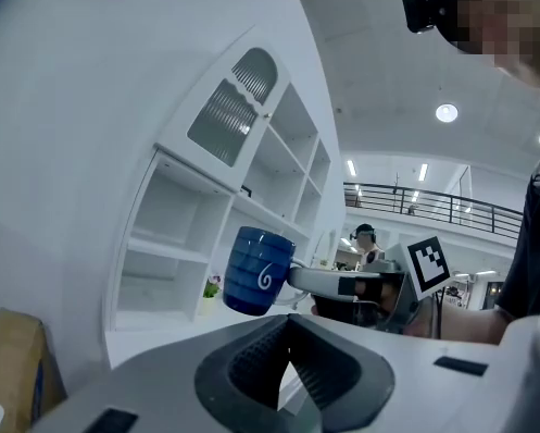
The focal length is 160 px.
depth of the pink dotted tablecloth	Not visible
